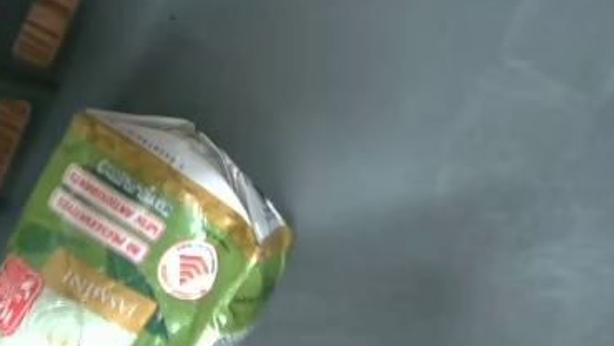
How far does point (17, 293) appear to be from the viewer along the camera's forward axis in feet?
0.389

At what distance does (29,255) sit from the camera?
11.9 centimetres

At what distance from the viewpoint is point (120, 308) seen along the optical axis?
119 mm

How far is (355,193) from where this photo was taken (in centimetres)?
15.4

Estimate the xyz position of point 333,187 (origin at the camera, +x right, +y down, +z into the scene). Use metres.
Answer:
(0.008, 0.004, 0.155)

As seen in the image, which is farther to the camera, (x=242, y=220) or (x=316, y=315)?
(x=316, y=315)

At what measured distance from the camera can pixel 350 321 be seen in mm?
155

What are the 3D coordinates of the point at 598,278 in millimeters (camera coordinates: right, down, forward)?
(81, 29, 144)

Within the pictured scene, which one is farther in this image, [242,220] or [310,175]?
[310,175]

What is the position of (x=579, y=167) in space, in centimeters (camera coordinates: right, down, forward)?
(7.5, -0.2, 14.5)

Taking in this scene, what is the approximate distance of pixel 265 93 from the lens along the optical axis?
0.510 feet

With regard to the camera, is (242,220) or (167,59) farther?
(167,59)

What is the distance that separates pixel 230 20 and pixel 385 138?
54 mm

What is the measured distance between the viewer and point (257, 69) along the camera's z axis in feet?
0.509

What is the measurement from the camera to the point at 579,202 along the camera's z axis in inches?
5.71

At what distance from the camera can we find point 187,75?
0.156m

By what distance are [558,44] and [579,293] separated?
6.9 cm

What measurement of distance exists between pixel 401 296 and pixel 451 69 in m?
0.065

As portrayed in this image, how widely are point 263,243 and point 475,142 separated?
0.066 m

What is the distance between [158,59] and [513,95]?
0.098 m
